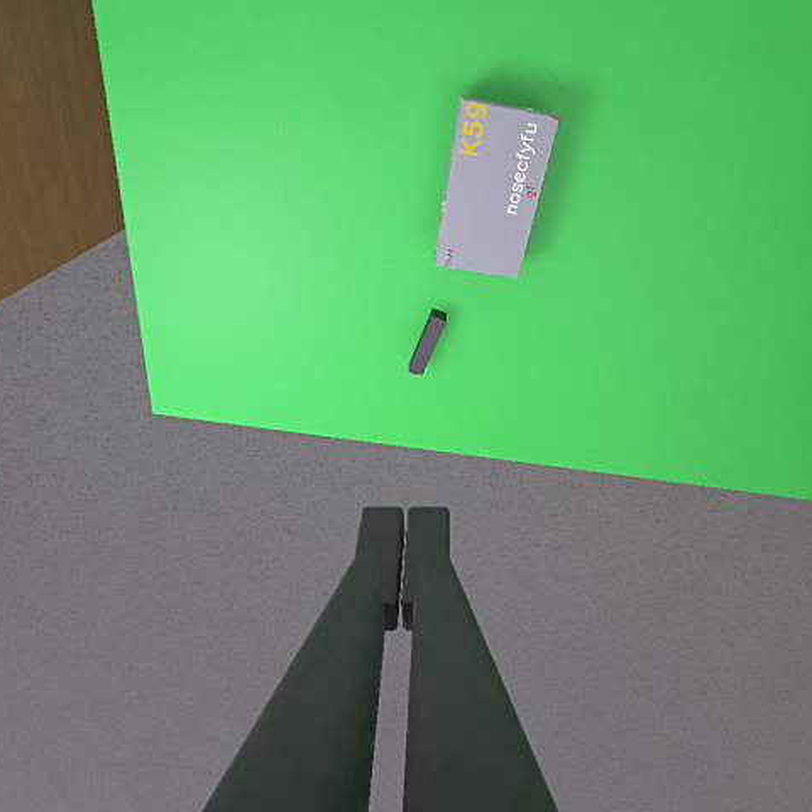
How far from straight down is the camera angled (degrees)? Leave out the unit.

34

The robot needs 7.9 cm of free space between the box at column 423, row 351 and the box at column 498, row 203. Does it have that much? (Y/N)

N

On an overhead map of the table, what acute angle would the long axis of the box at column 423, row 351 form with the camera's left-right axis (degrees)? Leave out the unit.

70

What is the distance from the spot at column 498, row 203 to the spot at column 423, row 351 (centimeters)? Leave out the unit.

13.0

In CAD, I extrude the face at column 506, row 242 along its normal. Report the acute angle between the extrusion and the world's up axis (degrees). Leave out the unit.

0

